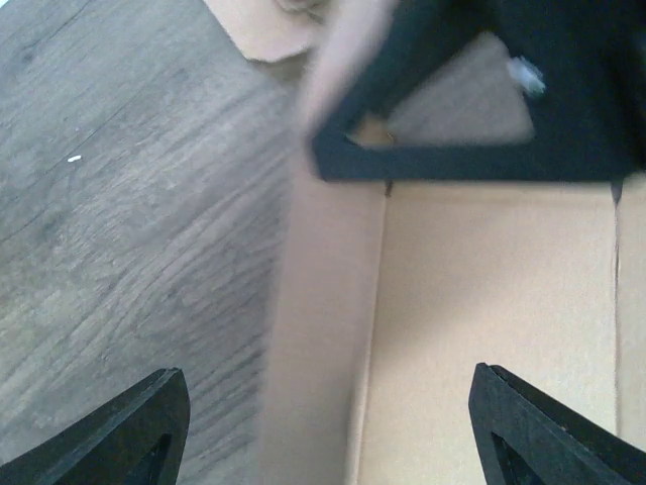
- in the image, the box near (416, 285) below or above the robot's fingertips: above
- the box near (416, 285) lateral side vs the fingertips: right
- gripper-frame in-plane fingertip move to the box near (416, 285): 55 millimeters to the right, then 54 millimeters down
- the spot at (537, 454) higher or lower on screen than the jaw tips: lower
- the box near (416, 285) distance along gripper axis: 141 millimeters
